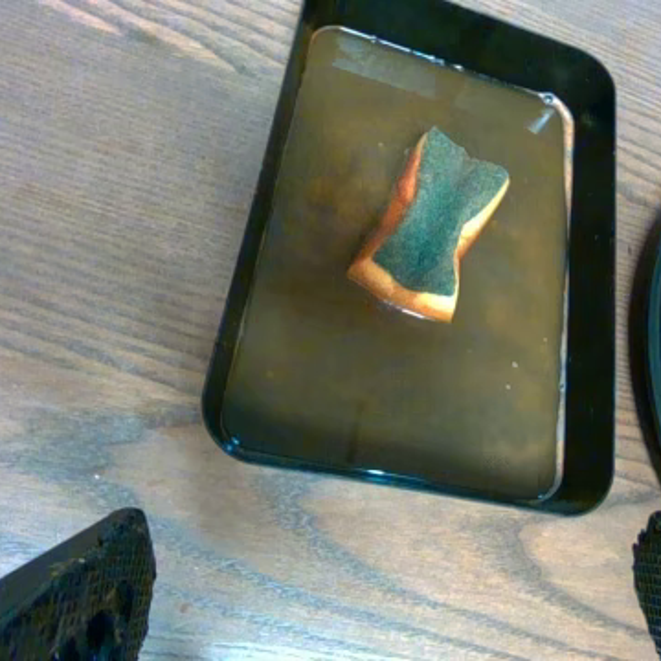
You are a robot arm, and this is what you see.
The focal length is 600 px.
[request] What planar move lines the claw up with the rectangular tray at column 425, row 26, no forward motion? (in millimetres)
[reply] 17 right, then 80 up
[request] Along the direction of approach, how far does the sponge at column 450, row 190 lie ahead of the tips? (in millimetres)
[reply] 235
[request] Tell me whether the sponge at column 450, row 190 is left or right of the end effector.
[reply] right
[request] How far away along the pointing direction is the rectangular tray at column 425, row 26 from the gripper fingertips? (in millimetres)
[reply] 315
